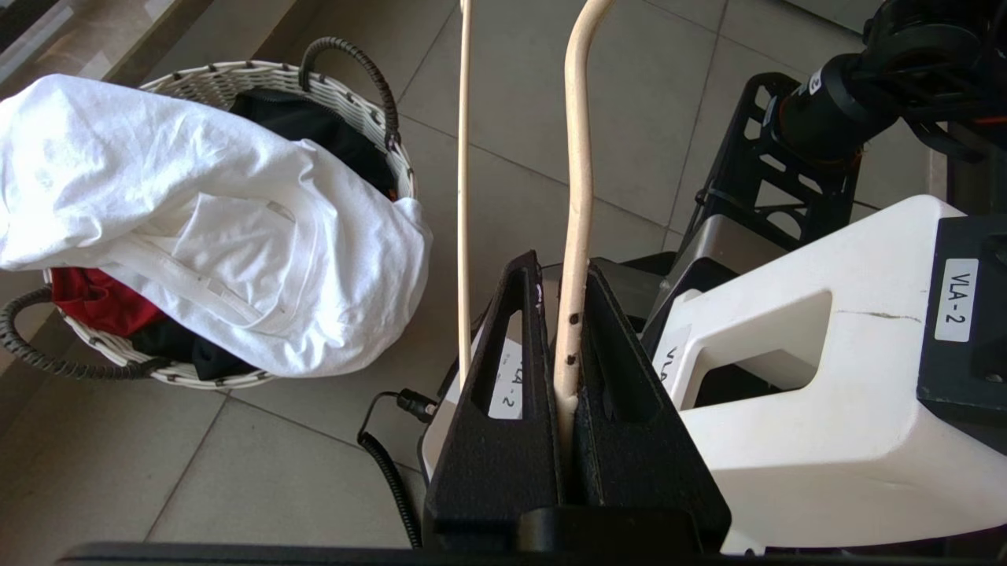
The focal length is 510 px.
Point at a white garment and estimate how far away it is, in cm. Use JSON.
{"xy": [159, 193], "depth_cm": 42.6}
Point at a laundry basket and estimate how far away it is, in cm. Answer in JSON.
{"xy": [208, 85], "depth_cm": 57.9}
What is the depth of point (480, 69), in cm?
107.5
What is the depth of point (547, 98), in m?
1.089
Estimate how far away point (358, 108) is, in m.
0.591
